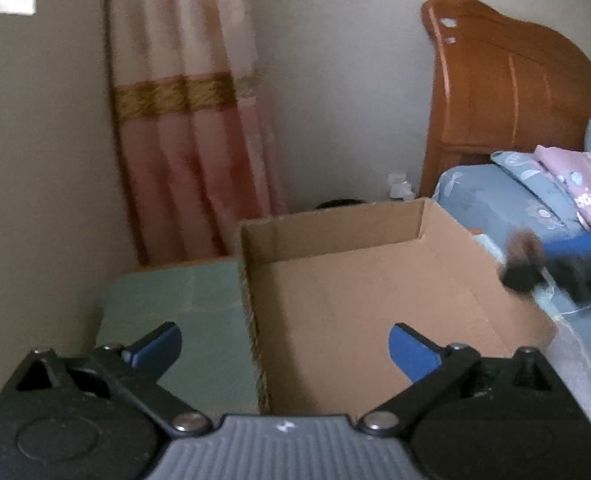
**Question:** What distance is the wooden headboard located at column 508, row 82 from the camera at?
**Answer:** I'd say 93 centimetres.

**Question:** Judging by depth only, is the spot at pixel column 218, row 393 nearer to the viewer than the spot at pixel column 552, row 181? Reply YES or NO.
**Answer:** YES

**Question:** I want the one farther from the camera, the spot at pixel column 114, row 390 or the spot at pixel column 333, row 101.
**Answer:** The spot at pixel column 333, row 101, it's more distant.

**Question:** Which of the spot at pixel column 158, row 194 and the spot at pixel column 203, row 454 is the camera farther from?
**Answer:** The spot at pixel column 158, row 194 lies farther out.

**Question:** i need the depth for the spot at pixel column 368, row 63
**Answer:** 96 centimetres from the camera.

